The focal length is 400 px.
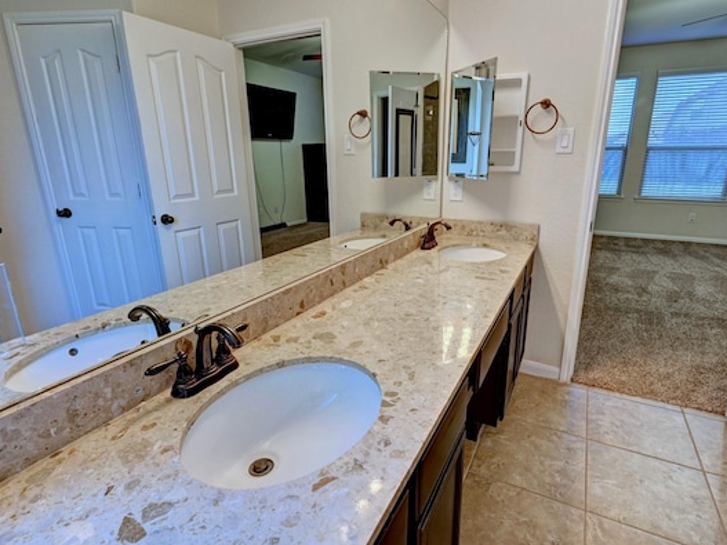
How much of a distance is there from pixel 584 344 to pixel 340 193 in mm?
2223

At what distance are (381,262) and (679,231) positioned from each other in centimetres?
599

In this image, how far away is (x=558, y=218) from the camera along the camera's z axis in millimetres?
2181

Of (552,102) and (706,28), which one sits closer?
(552,102)

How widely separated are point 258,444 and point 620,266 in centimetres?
492

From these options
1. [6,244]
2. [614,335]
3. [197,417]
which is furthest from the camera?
[614,335]

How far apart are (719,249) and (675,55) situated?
8.81 feet

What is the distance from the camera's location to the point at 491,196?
2.33 metres

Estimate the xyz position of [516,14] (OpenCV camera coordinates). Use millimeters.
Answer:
(804, -1348, 2031)

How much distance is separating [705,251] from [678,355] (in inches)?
139

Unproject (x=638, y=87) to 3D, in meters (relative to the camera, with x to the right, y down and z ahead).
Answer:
(3.89, -2.61, 5.41)

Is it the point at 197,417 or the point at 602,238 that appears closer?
the point at 197,417

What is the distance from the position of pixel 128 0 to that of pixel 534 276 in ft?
7.26

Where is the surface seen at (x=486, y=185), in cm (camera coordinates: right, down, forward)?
(73, -52, 233)

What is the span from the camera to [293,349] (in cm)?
106

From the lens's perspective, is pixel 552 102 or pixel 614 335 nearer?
pixel 552 102

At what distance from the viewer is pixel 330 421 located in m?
0.93

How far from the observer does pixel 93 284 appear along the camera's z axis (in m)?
0.79

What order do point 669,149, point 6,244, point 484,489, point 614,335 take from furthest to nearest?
point 669,149
point 614,335
point 484,489
point 6,244

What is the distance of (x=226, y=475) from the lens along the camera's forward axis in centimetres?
79

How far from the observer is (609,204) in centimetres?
604

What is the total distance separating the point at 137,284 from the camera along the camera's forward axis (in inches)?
34.2

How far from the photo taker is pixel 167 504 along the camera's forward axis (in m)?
0.59
